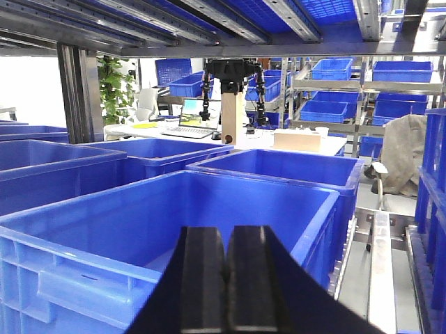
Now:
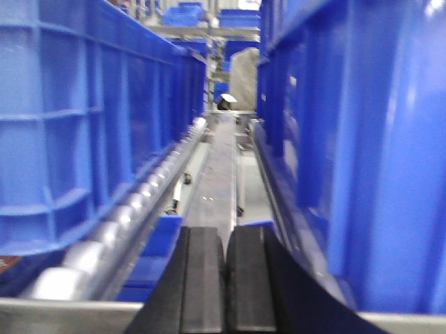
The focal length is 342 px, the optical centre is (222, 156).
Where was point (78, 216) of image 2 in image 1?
out of view
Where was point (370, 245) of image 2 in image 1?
out of view
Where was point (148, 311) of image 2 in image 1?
on the gripper
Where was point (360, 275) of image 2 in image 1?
out of view
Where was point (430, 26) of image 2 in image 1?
out of view
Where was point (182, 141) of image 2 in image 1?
[335, 267]
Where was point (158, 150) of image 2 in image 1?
hidden
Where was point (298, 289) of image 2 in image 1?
on the gripper
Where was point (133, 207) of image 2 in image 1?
out of view
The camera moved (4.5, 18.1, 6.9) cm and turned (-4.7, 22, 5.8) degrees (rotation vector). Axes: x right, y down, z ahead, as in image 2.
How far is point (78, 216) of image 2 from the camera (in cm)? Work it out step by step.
In image 1: out of view, so can't triangulate
Depth by eye ≈ 24.8 cm
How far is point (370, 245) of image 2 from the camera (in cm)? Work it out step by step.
In image 1: out of view, so can't triangulate
Depth by eye ≈ 17.2 cm
